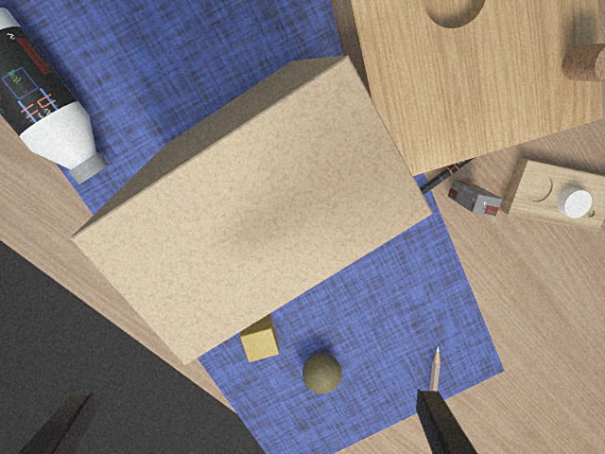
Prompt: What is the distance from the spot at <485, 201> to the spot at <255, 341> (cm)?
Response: 25.8

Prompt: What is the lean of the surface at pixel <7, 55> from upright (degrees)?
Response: 58

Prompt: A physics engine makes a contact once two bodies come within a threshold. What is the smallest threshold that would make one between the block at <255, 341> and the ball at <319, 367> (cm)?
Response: 3.7

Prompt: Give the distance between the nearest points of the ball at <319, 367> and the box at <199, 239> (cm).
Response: 18.5

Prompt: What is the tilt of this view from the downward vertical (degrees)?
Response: 21

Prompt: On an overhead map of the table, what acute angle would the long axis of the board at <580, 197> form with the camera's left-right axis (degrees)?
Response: 12

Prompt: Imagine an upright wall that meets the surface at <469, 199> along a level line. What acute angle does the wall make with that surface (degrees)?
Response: 0

